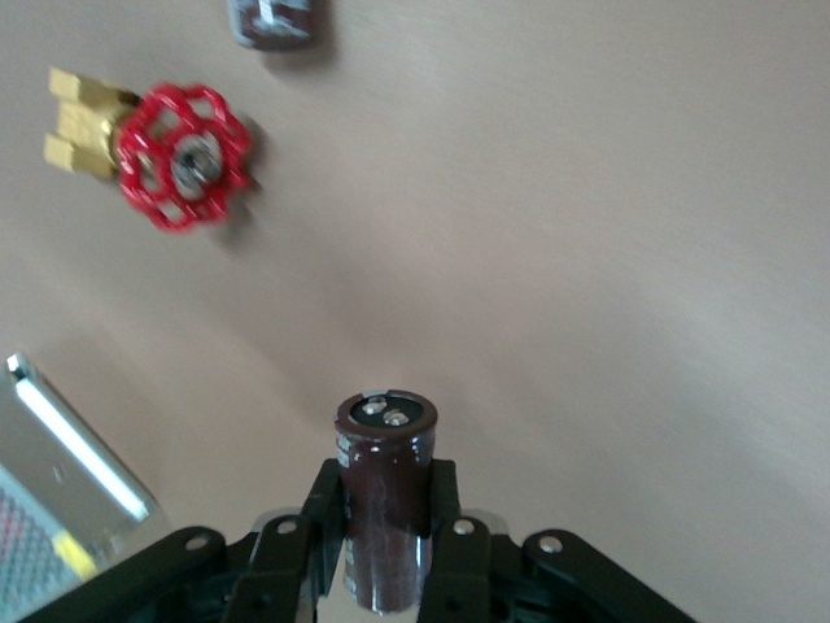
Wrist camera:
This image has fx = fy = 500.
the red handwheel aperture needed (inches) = 1.7
